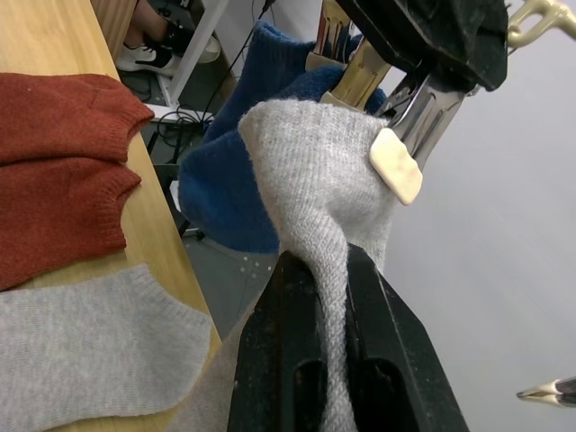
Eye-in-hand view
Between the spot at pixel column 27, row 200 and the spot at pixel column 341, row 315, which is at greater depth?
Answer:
spot at pixel column 27, row 200
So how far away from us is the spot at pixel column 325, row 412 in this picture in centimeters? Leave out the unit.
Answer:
6.0
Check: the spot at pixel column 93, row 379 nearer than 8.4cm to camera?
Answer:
no
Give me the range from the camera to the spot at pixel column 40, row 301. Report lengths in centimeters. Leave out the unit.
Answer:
20.5
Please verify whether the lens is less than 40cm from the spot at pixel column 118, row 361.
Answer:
yes
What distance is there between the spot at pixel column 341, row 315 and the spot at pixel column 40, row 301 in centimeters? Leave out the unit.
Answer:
21.1
